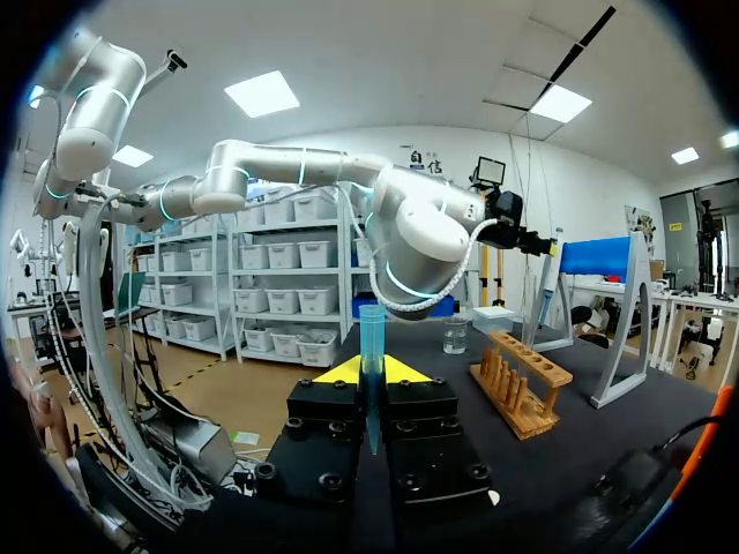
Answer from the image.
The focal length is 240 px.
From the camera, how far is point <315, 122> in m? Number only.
2.42
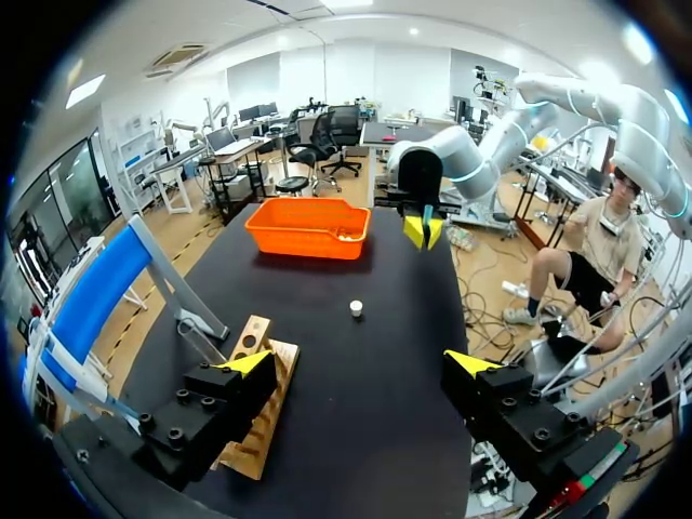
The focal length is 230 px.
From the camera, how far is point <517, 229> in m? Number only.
2.06
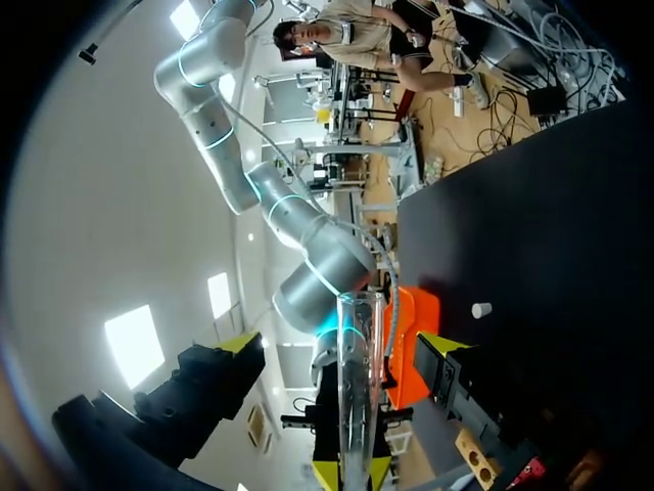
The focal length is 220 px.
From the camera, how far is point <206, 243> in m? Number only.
2.63
